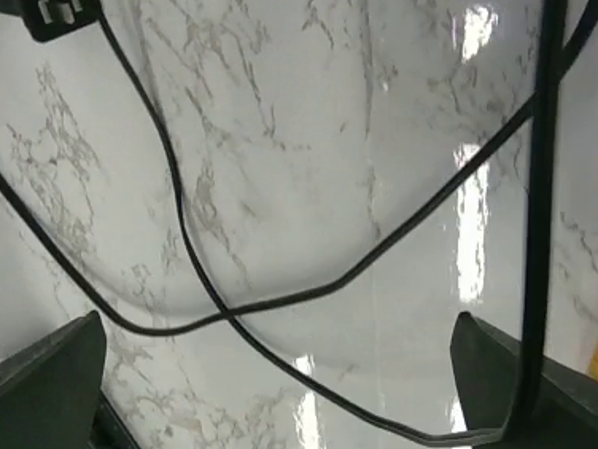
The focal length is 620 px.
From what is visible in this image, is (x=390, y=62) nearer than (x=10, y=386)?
No

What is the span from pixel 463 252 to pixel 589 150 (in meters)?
0.047

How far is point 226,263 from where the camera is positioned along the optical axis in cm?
25.0

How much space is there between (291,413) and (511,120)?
0.529 ft

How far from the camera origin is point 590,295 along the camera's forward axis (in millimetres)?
173

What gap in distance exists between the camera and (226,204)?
0.236 metres

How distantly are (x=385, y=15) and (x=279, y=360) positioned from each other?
0.145m

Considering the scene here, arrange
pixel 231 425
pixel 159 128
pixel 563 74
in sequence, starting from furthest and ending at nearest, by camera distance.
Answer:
pixel 231 425 → pixel 159 128 → pixel 563 74

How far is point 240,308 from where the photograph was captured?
0.255 meters

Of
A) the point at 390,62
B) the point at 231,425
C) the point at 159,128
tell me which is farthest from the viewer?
the point at 231,425

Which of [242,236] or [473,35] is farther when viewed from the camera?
[242,236]

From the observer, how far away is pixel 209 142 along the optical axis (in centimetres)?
22.8

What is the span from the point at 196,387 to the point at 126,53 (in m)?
0.161

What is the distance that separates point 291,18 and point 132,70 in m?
0.075

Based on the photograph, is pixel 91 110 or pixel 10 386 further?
pixel 91 110

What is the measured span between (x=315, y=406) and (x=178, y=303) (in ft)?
0.252

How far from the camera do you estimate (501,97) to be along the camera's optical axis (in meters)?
0.164

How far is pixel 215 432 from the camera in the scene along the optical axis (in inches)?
12.17

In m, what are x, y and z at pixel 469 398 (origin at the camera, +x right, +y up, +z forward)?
(0.037, -0.038, 0.136)

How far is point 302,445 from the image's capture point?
27.4cm

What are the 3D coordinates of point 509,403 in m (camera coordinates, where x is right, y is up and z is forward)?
(0.038, -0.032, 0.112)

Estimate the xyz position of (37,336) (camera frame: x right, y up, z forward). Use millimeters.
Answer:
(-161, -69, 375)

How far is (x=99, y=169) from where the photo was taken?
0.270 metres
